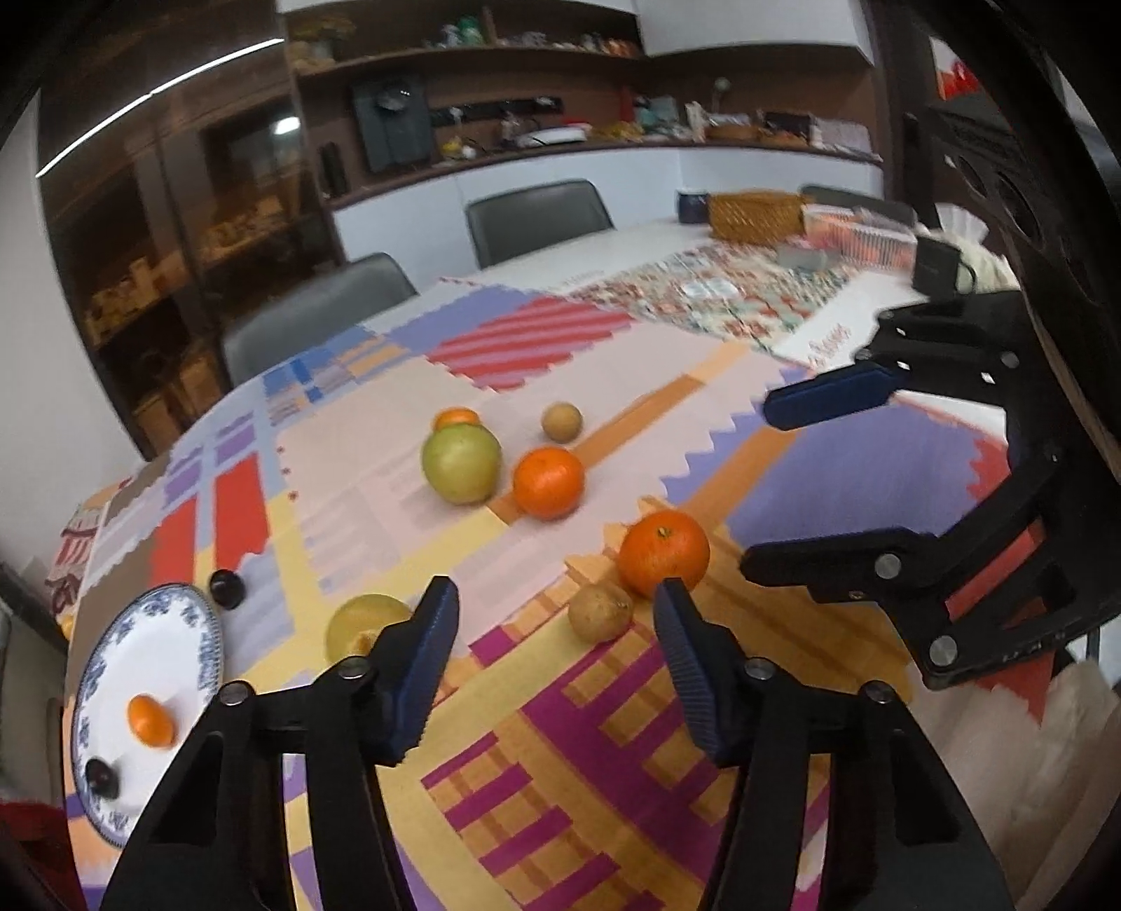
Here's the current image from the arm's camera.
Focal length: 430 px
The way the small brown fruit at (x=600, y=612) must go, vertically in the frame, to land at the wicker basket at (x=754, y=216) is up.
Distance to the camera of the small brown fruit at (x=600, y=612), compared with the wicker basket at (x=754, y=216): closer.
